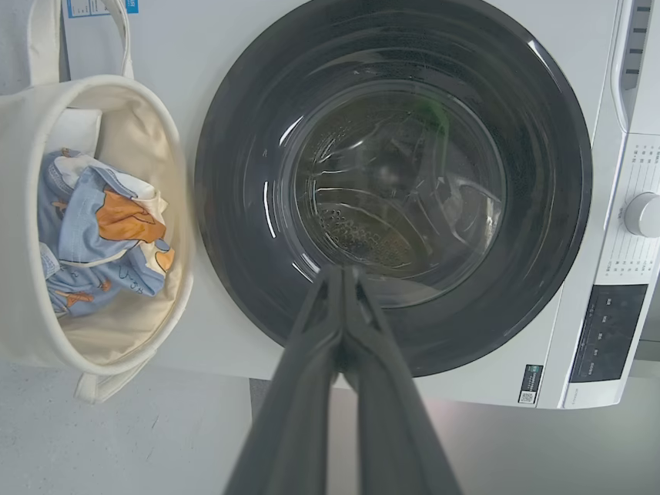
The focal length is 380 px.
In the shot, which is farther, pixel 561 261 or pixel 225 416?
pixel 225 416

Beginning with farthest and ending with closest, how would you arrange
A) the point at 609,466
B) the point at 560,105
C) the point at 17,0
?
the point at 609,466, the point at 17,0, the point at 560,105

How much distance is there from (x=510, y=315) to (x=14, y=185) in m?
0.53

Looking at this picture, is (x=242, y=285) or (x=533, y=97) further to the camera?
(x=242, y=285)

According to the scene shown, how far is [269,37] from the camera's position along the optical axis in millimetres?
445

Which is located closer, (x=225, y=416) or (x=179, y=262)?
(x=179, y=262)

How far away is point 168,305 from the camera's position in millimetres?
527

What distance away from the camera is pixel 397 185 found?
0.53m

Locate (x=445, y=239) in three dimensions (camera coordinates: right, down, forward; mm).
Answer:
(161, -10, 520)

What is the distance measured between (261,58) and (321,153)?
14.4cm

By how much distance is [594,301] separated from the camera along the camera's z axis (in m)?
0.50

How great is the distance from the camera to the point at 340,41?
0.43m

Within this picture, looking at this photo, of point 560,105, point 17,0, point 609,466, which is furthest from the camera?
point 609,466

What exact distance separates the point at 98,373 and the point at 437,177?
1.488 feet

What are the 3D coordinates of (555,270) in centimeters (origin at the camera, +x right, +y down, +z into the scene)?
(28.0, 2.9, 45.5)

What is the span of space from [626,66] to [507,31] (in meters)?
0.16

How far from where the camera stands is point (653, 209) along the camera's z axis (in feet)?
1.44

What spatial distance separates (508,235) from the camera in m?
0.48

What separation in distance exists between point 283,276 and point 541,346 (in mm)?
377

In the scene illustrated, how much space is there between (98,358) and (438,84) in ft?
1.63

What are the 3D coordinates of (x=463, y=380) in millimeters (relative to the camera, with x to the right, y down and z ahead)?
(198, 198, 558)

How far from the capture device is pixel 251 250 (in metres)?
0.52

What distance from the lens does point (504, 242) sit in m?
0.49
